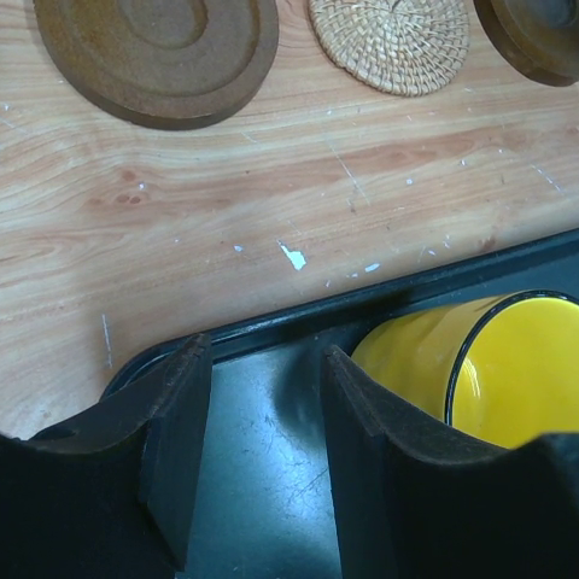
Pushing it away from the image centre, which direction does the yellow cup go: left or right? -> right
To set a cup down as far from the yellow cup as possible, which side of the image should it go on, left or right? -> left
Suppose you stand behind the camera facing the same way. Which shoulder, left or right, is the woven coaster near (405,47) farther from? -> left
